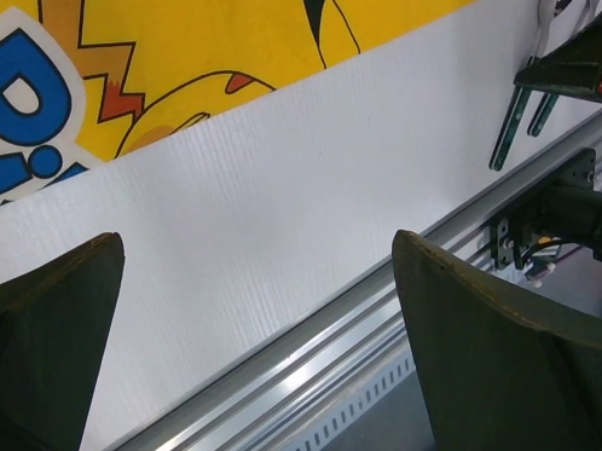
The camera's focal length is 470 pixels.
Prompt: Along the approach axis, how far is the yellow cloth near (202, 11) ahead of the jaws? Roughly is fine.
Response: About 17 cm.

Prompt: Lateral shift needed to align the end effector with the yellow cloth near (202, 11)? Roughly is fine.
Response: 3 cm left.

